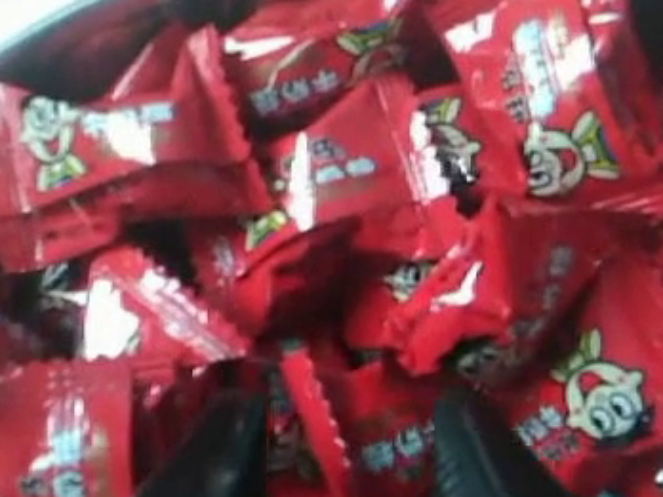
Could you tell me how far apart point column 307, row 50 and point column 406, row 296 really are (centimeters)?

around 4.1cm

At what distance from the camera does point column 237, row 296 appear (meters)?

around 0.150m

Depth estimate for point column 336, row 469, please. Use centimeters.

around 13.6cm

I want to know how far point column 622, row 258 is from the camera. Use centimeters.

around 13.5cm

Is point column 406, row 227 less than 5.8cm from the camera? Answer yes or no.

no

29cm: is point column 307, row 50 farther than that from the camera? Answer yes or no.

no

